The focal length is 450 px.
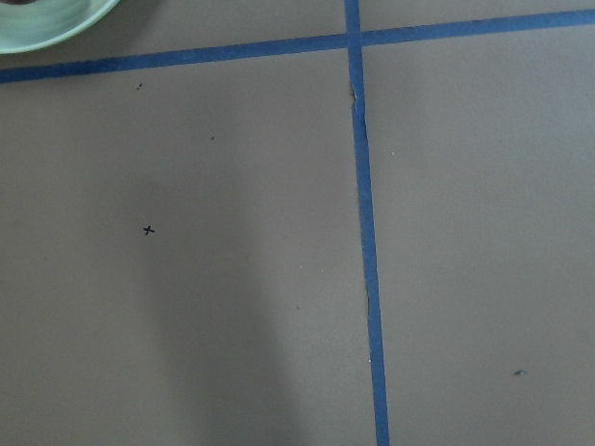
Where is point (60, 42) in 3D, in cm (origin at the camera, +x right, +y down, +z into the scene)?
(-17.3, -13.2, 32.7)

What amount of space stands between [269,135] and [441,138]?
127 mm

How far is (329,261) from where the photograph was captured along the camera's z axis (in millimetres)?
341

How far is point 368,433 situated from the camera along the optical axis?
35.6cm

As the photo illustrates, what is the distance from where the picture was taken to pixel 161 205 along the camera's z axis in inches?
13.37

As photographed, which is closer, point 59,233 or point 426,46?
point 426,46

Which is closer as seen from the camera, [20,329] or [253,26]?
[253,26]

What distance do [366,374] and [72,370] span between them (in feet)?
0.77

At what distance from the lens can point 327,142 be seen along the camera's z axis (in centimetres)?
33.0

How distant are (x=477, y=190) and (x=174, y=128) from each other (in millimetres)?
230

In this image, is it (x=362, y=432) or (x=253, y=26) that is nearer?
(x=253, y=26)

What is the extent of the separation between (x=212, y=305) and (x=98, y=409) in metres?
0.13

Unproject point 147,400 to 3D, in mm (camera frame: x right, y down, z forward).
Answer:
(-120, 142, 359)

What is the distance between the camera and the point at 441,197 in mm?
333

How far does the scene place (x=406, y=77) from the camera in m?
0.32

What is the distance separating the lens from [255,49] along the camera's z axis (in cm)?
32.4

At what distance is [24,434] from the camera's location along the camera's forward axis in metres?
0.36

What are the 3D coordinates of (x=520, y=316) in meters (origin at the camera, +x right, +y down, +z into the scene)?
(0.171, 0.072, 0.342)

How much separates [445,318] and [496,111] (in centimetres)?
15.9

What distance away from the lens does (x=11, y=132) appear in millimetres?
336

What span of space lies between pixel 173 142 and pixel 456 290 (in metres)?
0.24
